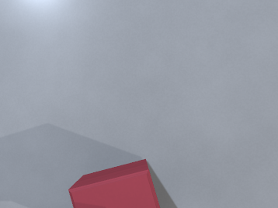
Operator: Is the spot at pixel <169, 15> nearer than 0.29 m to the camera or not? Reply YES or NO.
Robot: YES
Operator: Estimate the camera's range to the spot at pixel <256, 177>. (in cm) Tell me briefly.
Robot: The spot at pixel <256, 177> sits 13.7 cm from the camera.
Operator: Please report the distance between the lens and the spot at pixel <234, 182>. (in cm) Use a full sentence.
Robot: From where the picture was taken, the spot at pixel <234, 182> is about 13.7 cm away.
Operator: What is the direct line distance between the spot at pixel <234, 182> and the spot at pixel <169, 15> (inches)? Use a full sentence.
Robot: As the crow flies, the spot at pixel <234, 182> to the spot at pixel <169, 15> is 3.5 in.
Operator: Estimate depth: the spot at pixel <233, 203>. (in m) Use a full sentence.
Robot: The range from the camera to the spot at pixel <233, 203> is 0.136 m.
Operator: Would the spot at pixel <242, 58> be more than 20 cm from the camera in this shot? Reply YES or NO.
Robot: NO
